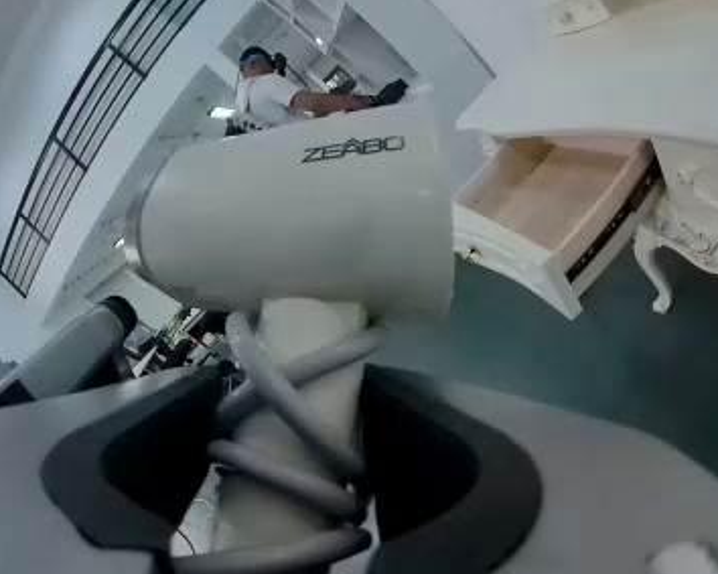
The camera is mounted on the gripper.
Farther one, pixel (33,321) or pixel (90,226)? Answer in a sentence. Pixel (33,321), it's more distant.
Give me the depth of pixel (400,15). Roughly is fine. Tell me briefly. 0.9 m from the camera.
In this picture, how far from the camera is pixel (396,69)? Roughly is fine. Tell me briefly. Estimated at 1.6 m.
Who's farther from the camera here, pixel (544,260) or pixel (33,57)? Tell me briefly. Probably pixel (33,57).
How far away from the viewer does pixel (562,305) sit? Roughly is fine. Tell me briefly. 0.4 m, roughly.
